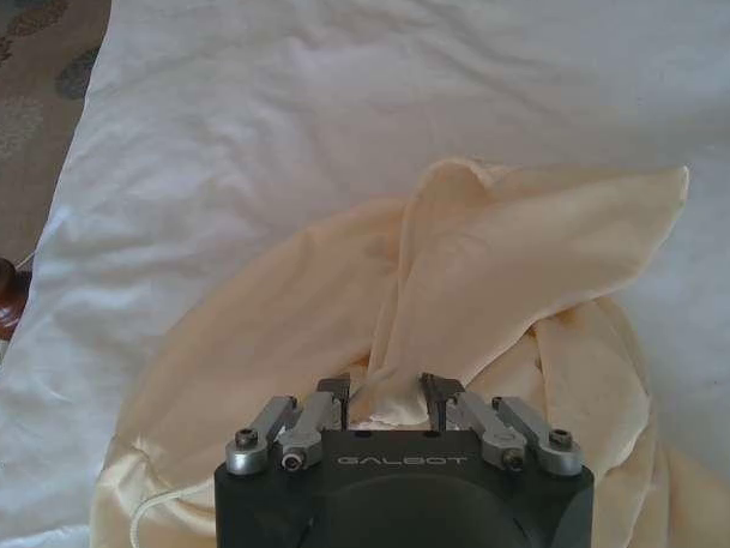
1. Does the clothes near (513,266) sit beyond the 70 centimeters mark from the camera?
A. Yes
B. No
B
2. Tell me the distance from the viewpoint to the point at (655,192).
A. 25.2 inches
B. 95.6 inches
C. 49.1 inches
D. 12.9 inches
D
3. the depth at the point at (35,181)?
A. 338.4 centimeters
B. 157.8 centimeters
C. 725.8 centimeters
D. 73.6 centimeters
B
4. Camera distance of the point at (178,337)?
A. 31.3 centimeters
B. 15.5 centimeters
A
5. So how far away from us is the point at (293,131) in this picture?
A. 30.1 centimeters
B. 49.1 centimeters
B
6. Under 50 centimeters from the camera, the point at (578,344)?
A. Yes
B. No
A
